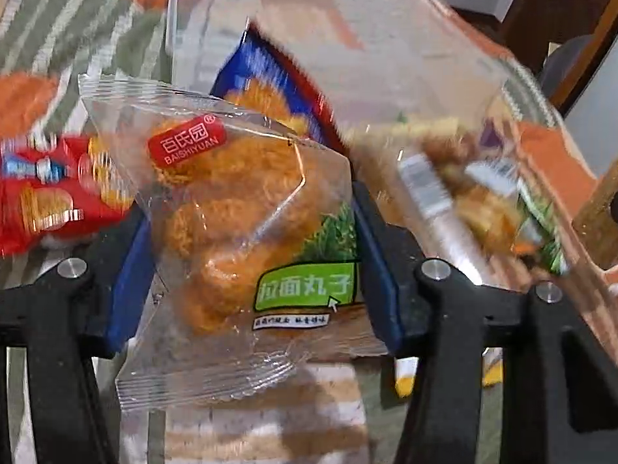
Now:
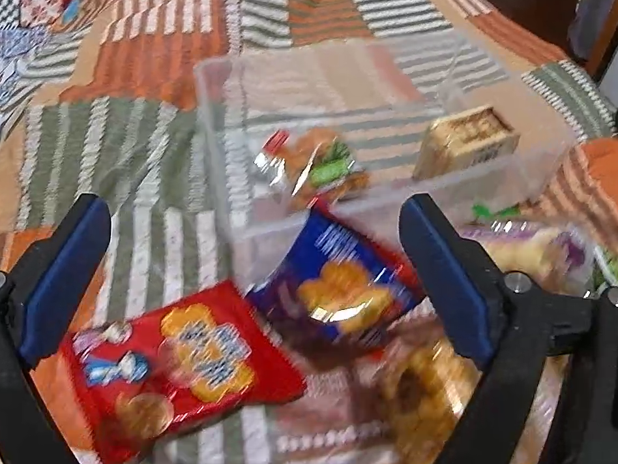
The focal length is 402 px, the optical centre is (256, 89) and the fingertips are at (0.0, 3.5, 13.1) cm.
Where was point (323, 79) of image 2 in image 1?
[283, 28]
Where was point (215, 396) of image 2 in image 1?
[122, 205]
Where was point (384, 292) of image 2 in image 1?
[301, 119]
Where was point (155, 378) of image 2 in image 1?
[67, 183]
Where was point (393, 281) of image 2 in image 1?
[310, 114]
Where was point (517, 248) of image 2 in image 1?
[433, 123]
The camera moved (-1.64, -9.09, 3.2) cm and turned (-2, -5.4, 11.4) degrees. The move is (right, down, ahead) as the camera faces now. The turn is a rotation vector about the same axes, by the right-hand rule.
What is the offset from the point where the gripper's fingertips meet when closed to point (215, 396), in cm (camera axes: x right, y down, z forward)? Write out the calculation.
Same point in image 1: (122, 205)
Lens distortion: too large to triangulate
Estimated depth ≈ 15.3 cm
Right of the camera ≈ -2.0 cm
Down from the camera ≈ 15.0 cm
Offset = (right, down, depth) - fingertips = (-2.0, 15.0, 15.3) - (0.0, 3.5, 13.1) = (-2.0, 11.5, 2.2) cm
Would closing now pinch that exact spot? no
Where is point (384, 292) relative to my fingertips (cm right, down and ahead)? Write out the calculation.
Same point in image 1: (301, 119)
Lens distortion: too large to triangulate
Estimated depth ≈ 16.1 cm
Right of the camera ≈ 5.9 cm
Down from the camera ≈ 9.3 cm
Offset = (right, down, depth) - fingertips = (5.9, 9.3, 16.1) - (0.0, 3.5, 13.1) = (5.9, 5.8, 3.0) cm
Would closing now pinch that exact spot? no
